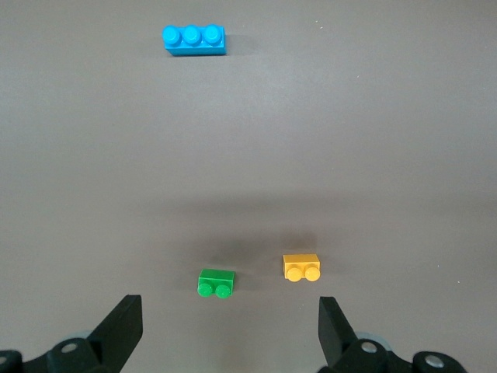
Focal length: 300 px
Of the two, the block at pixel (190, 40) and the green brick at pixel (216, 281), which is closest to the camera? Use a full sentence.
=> The block at pixel (190, 40) and the green brick at pixel (216, 281) differ in depth, and the closer of them is the block.
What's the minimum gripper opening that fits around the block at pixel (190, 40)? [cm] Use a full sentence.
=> The estimated width of the block at pixel (190, 40) is 5 centimetres.
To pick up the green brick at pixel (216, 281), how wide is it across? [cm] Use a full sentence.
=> The estimated width of the green brick at pixel (216, 281) is 6 centimetres.
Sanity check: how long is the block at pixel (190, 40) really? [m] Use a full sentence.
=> Lengthwise, the block at pixel (190, 40) comes in at around 0.09 metres.
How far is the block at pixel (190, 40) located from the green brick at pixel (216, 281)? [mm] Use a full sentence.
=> The distance separating the block at pixel (190, 40) and the green brick at pixel (216, 281) is roughly 401 millimetres.
